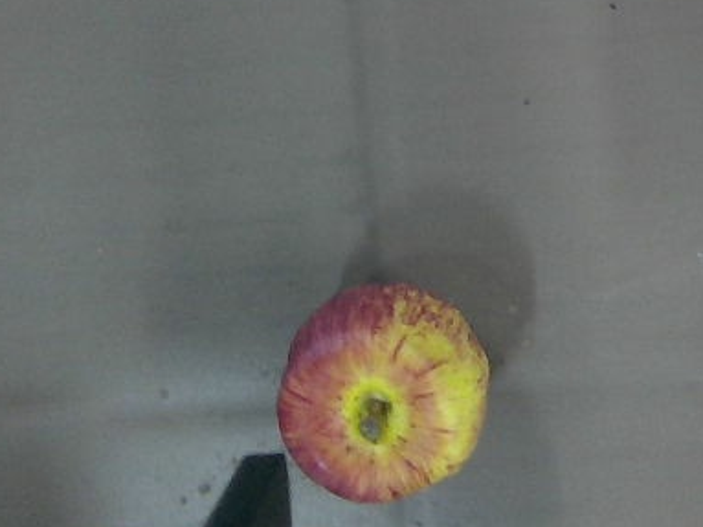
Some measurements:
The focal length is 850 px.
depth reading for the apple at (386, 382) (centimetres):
26.2
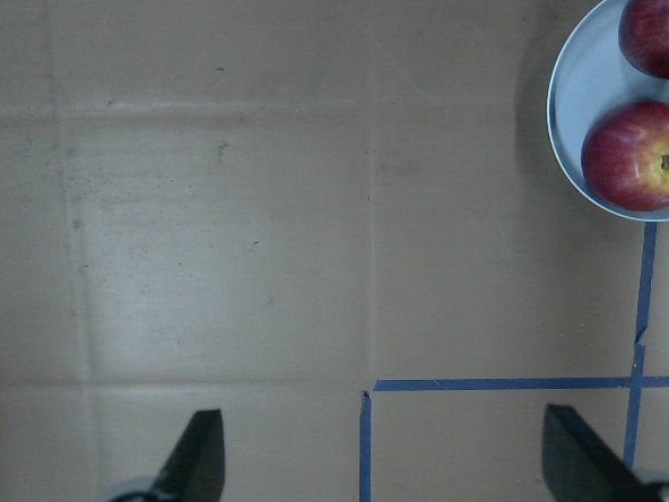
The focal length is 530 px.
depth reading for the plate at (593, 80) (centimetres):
40.9
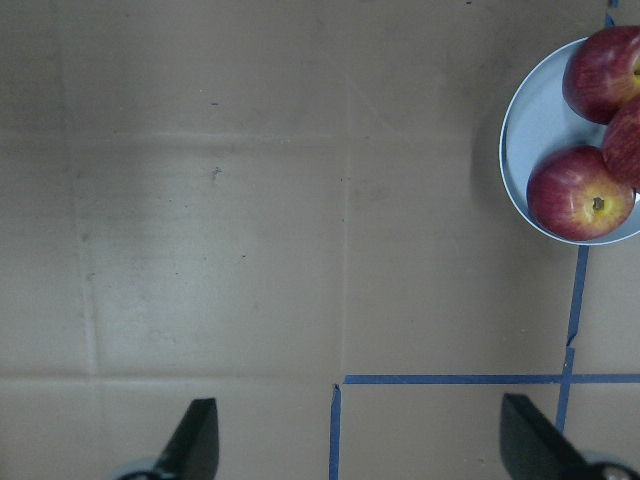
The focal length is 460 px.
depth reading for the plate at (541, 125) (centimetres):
41.9
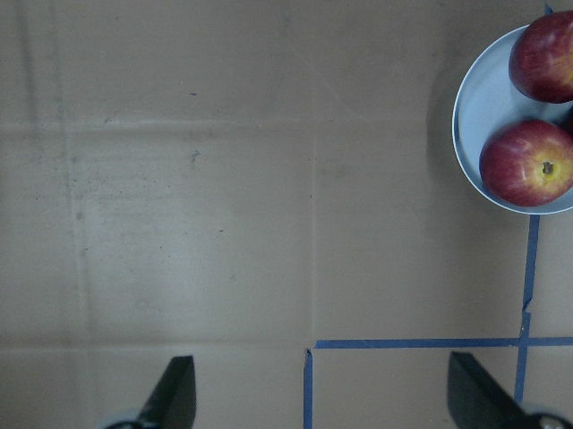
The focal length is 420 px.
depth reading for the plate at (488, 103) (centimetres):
41.0
